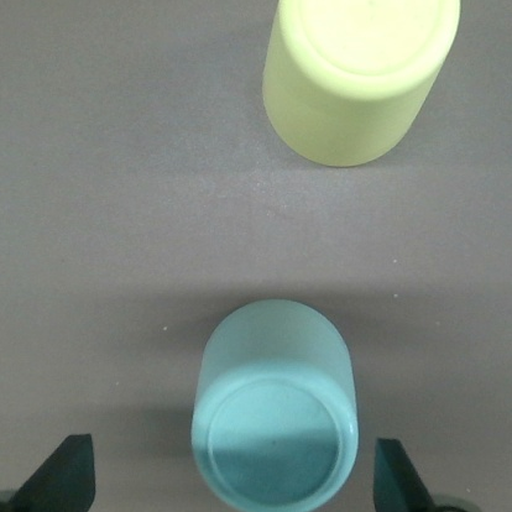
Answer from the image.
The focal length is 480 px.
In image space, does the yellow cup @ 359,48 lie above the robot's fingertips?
Yes.
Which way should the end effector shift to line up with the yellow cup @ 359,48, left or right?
Hmm, right.
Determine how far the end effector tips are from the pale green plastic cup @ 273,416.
I estimate 2.0 centimeters.
